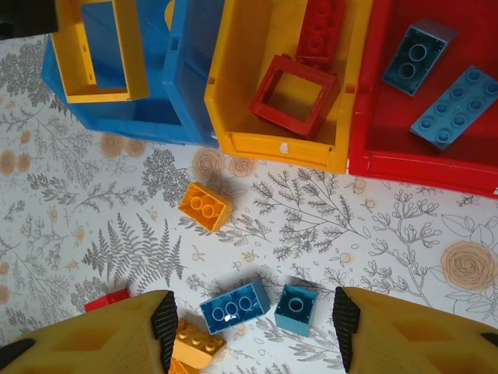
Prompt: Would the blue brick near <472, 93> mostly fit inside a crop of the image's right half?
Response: yes

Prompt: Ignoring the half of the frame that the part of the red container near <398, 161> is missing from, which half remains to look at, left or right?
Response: right

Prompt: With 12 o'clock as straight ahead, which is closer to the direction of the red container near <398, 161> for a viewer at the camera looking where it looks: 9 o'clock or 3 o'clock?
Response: 3 o'clock

